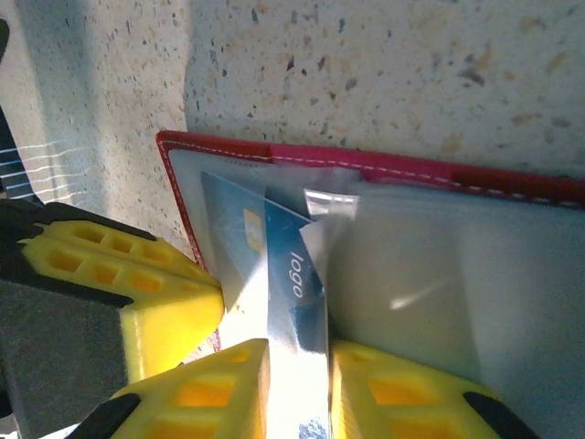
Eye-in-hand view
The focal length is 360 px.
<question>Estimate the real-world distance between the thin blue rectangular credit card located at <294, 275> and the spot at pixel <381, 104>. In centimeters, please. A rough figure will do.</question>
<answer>5</answer>
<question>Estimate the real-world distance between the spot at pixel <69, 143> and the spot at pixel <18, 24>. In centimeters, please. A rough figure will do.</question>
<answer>8</answer>
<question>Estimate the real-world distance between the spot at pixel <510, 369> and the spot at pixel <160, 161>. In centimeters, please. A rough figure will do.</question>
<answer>14</answer>
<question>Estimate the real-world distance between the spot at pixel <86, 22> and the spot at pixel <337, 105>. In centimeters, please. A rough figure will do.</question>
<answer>14</answer>
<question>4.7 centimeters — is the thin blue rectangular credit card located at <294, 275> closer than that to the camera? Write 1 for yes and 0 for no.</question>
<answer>0</answer>
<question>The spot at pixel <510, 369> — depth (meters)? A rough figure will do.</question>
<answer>0.06</answer>
